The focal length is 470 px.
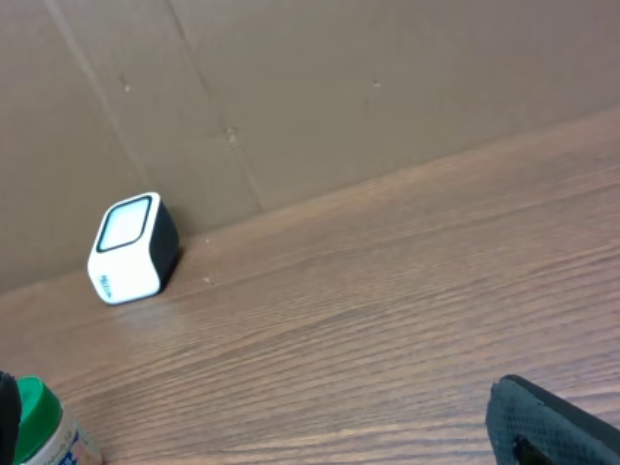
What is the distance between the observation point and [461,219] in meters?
0.471

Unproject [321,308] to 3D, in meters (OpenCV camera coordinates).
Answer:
(0.009, 0.067, 0.426)

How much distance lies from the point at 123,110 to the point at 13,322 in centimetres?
34.0

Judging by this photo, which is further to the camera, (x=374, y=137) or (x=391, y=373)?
(x=374, y=137)

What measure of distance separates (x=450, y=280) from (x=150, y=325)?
307mm

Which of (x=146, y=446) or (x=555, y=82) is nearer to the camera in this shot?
(x=146, y=446)

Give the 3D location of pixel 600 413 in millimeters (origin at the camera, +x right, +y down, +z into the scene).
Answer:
(152, 95, 265)

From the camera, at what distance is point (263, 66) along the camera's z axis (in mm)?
562

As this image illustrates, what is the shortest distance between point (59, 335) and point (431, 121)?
0.522 m

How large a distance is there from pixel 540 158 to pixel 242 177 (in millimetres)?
354

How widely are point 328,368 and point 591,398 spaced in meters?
0.163

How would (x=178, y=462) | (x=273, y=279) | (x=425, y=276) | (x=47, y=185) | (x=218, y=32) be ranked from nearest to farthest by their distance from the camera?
(x=178, y=462), (x=425, y=276), (x=273, y=279), (x=218, y=32), (x=47, y=185)

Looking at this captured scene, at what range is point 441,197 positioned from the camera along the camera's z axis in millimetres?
521

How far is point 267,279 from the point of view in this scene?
0.500 m

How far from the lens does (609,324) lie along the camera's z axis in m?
0.312

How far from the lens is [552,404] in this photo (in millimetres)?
82

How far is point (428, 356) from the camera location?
33.7cm

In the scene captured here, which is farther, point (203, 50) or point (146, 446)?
point (203, 50)

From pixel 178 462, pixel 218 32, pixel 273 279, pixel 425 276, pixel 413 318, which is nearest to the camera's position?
pixel 178 462

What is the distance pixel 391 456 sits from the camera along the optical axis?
281 millimetres

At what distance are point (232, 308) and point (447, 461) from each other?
261mm

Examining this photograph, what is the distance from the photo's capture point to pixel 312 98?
1.897 ft

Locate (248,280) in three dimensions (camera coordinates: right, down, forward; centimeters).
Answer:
(-6.7, 5.2, 51.0)
